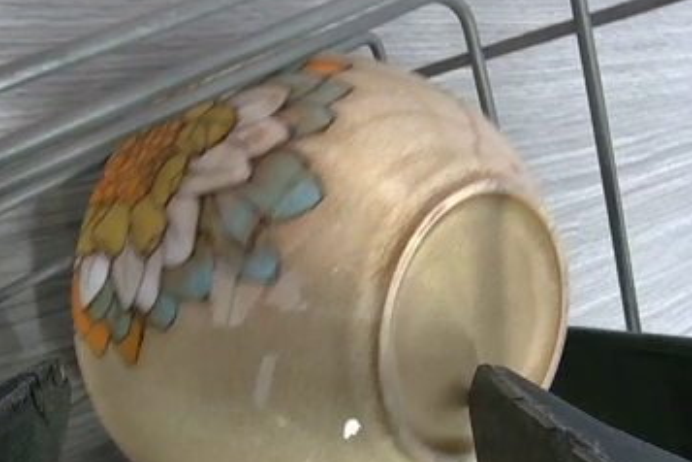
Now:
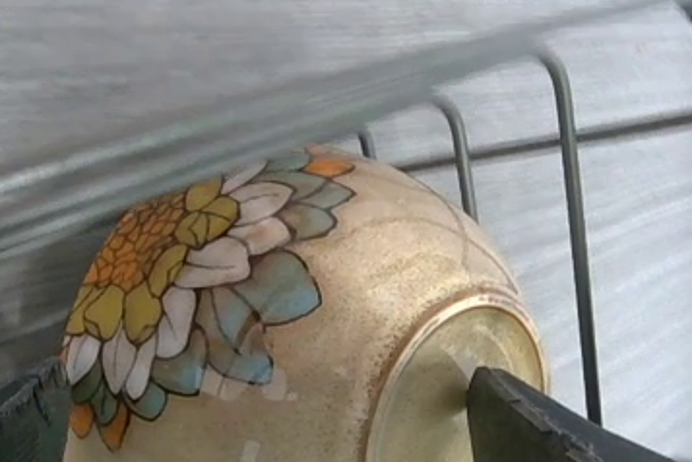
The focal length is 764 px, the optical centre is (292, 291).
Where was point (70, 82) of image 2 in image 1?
out of view
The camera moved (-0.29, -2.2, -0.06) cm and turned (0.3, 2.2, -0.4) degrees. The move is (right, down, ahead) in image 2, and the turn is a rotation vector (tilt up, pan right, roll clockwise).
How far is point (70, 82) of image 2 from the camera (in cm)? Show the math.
In image 1: out of view, so can't triangulate
Depth by eye ≈ 17.8 cm
